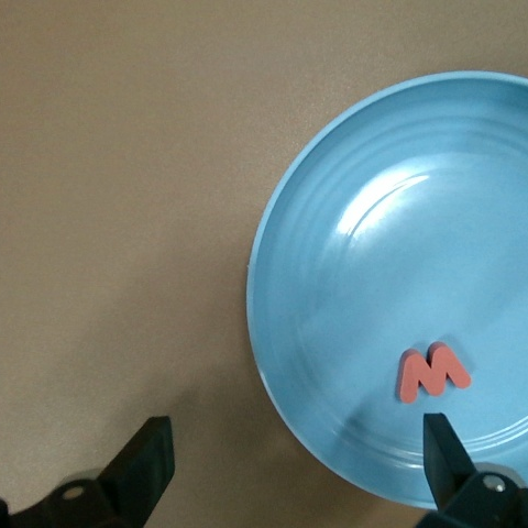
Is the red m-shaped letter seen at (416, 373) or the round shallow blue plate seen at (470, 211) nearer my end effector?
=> the red m-shaped letter
